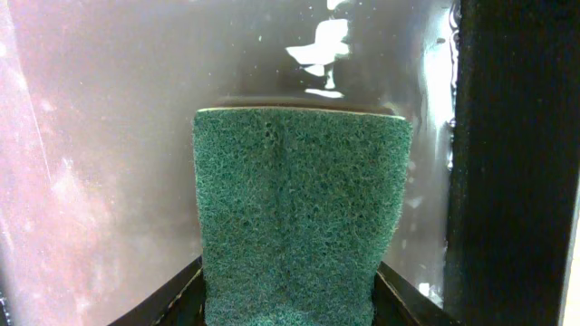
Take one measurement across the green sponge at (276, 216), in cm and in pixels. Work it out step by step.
Actual size ~ 5.2 cm
Edge pixels: (199, 216), (398, 216)
Size in the image = 398 - 199 = 199 px
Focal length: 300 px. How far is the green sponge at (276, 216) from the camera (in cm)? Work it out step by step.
Distance from the camera = focal length * actual size / size in the image = 300 * 5.2 / 199 = 7.8 cm
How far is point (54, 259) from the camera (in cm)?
11.3
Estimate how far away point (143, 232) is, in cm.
11.0
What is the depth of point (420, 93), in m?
0.10
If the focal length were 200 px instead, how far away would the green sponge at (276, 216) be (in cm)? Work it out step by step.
Distance from the camera = focal length * actual size / size in the image = 200 * 5.2 / 199 = 5.2 cm
